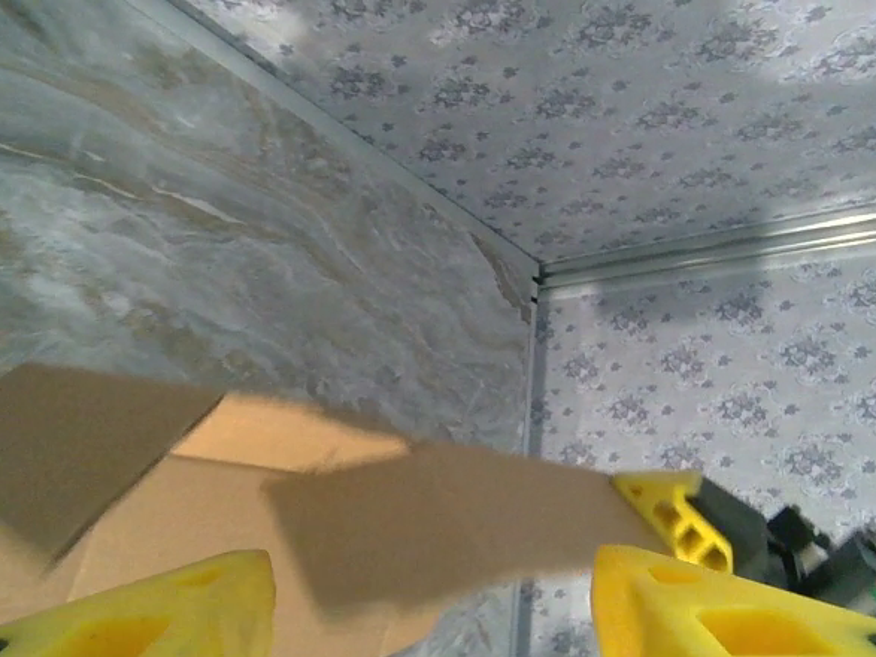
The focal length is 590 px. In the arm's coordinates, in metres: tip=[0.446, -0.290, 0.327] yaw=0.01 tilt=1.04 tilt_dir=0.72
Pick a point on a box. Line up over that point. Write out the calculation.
Box: pixel (111, 481)
Spot straight below the gripper: left of the image
Offset right in the image ≈ -0.016 m, after correcting for the viewing angle (in raw pixels, the point is right of the landing spot)
Offset up in the image ≈ 0.013 m
Image right, in the arm's axes = (cos(yaw), sin(yaw)) = (cos(0.01), sin(0.01)) = (1.000, 0.010)
Image up, in the arm's axes = (-sin(yaw), cos(yaw)) = (-0.010, 1.000)
Move = offset right × image right + offset up × image up = -0.016 × (1.000, 0.010) + 0.013 × (-0.010, 1.000) = (-0.016, 0.013) m
New position = tip + move = (0.446, -0.290) + (-0.016, 0.013) = (0.430, -0.277) m
Distance to move = √((-0.016)² + 0.013²) = 0.021 m
Lined up before moving (within 0.02 m)? 0.021 ≥ 0.02, so no
